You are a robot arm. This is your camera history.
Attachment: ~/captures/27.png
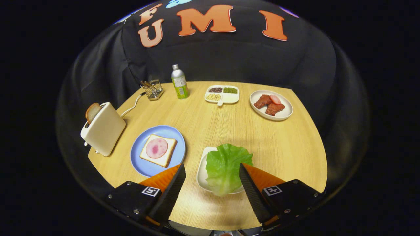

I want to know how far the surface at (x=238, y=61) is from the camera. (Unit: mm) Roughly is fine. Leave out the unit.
552
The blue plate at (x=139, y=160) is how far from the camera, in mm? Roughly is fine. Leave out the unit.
272
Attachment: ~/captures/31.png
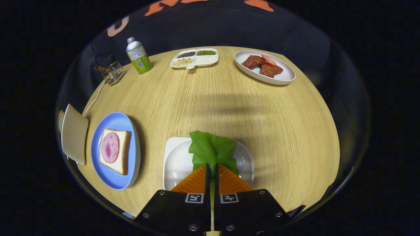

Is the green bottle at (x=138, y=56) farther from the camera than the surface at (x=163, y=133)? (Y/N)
Y.
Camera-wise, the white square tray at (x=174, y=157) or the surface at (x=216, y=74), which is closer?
white square tray at (x=174, y=157)
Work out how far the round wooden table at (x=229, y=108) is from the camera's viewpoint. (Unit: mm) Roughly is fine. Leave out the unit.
217
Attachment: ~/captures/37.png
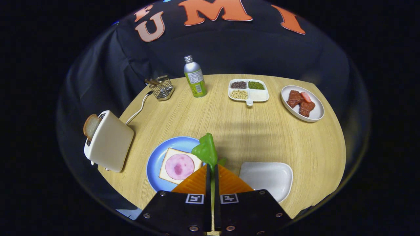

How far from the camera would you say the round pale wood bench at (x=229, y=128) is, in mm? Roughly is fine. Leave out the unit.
326
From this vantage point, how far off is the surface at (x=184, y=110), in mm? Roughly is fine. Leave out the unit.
416
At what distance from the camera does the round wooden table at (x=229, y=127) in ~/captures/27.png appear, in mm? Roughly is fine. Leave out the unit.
375
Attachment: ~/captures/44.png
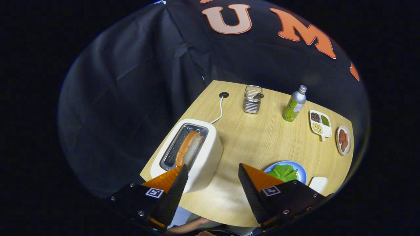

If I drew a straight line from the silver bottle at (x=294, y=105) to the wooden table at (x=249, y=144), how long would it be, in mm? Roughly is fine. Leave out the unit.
256
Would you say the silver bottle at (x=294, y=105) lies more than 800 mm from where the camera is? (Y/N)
N.
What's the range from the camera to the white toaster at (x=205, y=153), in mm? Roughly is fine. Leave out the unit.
223
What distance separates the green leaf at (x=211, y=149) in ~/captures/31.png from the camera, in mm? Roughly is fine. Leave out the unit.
150
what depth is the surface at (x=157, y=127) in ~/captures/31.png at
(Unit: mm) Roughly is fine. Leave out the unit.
203
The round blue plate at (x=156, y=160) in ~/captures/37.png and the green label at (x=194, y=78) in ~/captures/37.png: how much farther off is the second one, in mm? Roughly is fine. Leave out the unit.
90
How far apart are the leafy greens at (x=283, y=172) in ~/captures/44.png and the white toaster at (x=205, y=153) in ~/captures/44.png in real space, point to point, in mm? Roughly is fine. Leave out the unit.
286
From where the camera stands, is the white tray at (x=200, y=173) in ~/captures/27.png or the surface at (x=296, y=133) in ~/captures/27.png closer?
white tray at (x=200, y=173) in ~/captures/27.png
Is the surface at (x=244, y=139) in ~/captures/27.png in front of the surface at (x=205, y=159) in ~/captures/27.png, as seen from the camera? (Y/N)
N.
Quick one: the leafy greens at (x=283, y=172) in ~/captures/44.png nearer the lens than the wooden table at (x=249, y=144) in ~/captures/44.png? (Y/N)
Y.
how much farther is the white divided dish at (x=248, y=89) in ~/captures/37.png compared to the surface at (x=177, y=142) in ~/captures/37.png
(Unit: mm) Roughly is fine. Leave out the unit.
105
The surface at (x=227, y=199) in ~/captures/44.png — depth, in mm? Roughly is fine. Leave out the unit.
268
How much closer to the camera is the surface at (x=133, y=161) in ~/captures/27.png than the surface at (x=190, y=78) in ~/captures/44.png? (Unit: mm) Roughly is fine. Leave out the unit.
605
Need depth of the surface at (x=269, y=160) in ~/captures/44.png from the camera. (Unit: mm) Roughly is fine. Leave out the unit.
333
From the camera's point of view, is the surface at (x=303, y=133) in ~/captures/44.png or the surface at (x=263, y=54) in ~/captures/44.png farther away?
surface at (x=263, y=54) in ~/captures/44.png
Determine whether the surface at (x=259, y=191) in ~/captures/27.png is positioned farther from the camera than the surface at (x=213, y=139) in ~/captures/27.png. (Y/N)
N.
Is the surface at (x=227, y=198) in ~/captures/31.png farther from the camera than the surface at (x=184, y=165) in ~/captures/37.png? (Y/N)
N.
